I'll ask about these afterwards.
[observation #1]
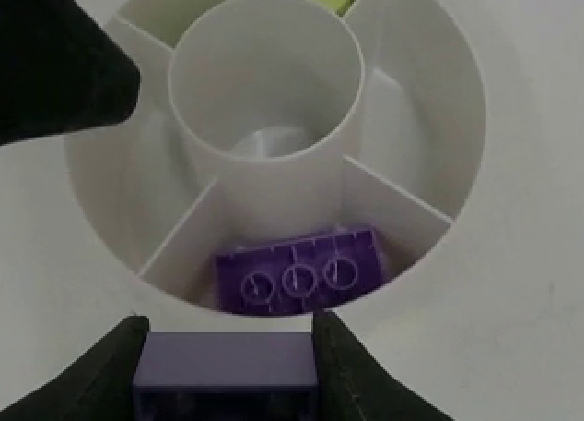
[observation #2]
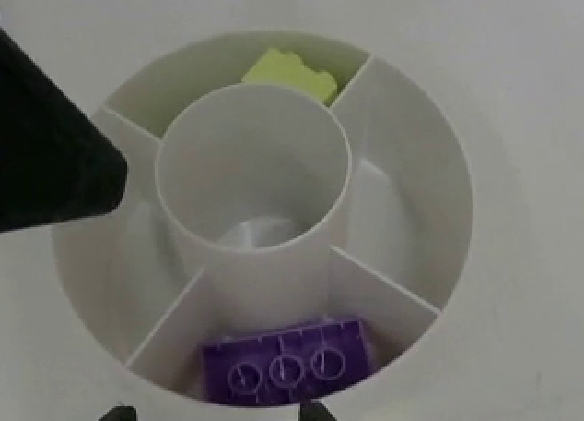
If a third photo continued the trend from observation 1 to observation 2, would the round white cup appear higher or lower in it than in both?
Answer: lower
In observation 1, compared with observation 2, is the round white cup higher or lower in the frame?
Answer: higher
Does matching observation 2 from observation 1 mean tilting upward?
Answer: yes
